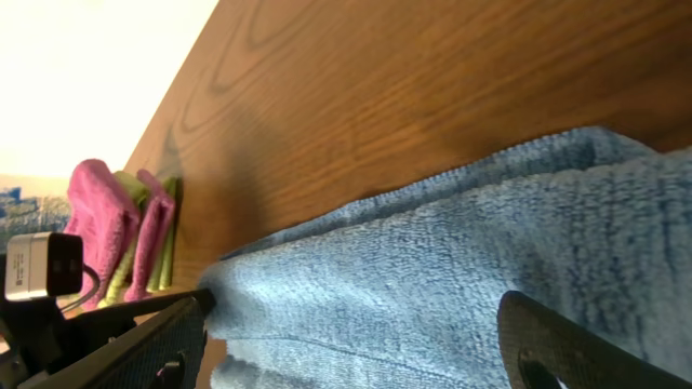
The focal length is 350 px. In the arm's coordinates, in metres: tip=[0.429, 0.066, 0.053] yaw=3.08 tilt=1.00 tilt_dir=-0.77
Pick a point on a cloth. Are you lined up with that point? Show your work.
Cloth: at (104, 219)
Where the gripper would land if lowered straight down: (443, 304)
Gap right in the picture: about -0.438 m
Gap up in the picture: about 0.049 m
Picture right, in the arm's axes = (cos(yaw), sin(yaw)) = (cos(3.08), sin(3.08)) = (-0.998, 0.062)
Picture up, in the arm's axes = (-sin(yaw), cos(yaw)) = (-0.062, -0.998)
Move = gap right * picture right + gap up * picture up = -0.438 * (-0.998, 0.062) + 0.049 * (-0.062, -0.998) = (0.434, -0.076) m
Goal = tip + move = (0.429, 0.066) + (0.434, -0.076) = (0.863, -0.010) m
Distance to move = sqrt(0.434^2 + (-0.076)^2) = 0.441 m
Lined up (within 0.02 m)? 0.441 >= 0.02, so no
